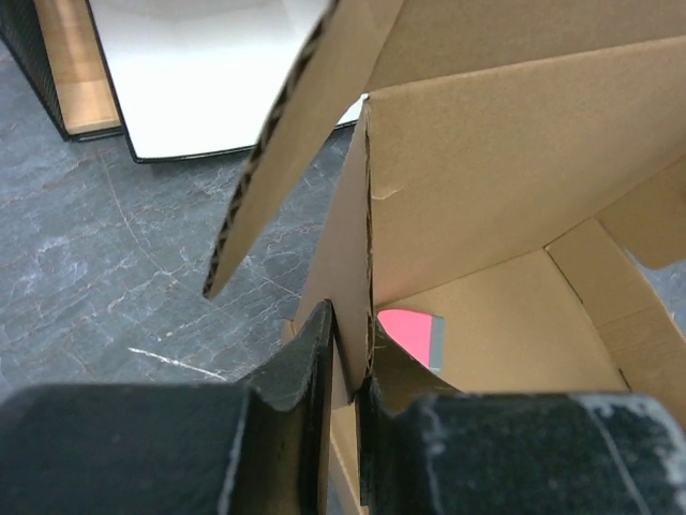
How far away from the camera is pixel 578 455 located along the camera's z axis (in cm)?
3.1

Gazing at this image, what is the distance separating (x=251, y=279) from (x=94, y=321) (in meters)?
0.108

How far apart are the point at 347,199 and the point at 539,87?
2.64 inches

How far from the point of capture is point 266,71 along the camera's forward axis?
1.170 feet

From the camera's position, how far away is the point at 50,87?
0.315 m

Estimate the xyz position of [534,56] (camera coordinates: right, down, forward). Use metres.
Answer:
(0.049, -0.053, 0.110)

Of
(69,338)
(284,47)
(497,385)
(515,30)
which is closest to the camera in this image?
(515,30)

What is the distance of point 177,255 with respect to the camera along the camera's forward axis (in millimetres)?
311

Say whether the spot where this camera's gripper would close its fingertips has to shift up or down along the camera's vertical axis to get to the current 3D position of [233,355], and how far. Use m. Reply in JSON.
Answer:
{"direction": "down", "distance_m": 0.049}

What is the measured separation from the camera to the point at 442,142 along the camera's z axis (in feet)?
0.422

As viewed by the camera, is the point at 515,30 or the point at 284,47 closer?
the point at 515,30

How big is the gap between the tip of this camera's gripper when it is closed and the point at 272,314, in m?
0.170

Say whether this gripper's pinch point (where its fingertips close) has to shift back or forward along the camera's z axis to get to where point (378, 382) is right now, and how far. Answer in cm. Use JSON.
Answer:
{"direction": "back", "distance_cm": 7.0}

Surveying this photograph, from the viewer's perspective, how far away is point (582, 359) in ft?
1.122

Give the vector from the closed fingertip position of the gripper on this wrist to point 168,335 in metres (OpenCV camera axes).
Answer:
(-0.123, 0.034, 0.140)

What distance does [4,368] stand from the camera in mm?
261

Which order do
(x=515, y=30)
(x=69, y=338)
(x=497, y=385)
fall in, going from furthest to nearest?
(x=497, y=385) → (x=69, y=338) → (x=515, y=30)

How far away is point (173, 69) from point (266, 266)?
0.178 meters

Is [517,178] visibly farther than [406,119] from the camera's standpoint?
Yes

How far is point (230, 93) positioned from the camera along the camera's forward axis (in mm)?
339

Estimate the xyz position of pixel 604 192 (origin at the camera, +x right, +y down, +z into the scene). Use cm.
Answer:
(16.1, -4.2, 26.3)

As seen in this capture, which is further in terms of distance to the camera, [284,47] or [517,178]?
[284,47]

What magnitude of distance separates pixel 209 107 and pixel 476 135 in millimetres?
259

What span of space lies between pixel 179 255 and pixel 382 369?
262 millimetres

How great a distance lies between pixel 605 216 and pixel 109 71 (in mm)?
393

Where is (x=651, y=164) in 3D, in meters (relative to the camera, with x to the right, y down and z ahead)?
(0.179, -0.056, 0.246)

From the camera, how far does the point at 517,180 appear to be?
18.1 centimetres
